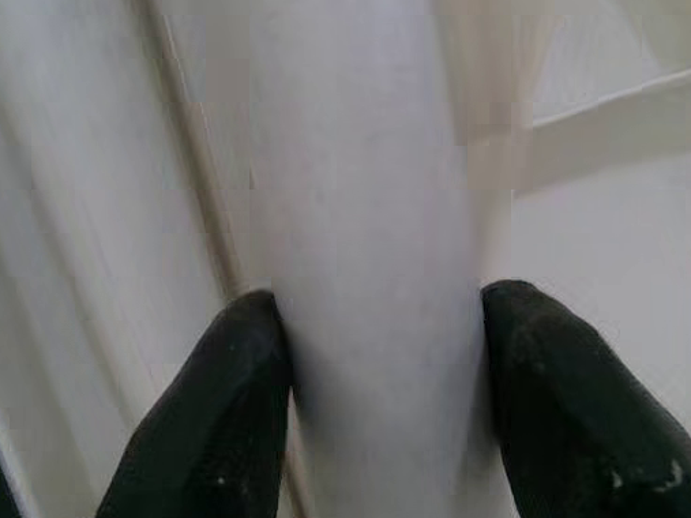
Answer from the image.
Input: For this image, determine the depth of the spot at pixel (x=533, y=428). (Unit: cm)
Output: Close to 7.2 cm.
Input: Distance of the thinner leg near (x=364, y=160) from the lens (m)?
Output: Somewhere near 0.074 m.
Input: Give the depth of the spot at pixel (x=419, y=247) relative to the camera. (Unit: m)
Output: I'd estimate 0.076 m.
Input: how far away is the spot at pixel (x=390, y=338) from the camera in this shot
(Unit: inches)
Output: 3.0 in or so.
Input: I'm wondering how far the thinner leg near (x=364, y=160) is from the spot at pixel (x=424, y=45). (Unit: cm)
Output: Estimated: 1.7 cm.
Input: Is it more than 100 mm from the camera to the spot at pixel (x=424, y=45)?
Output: no
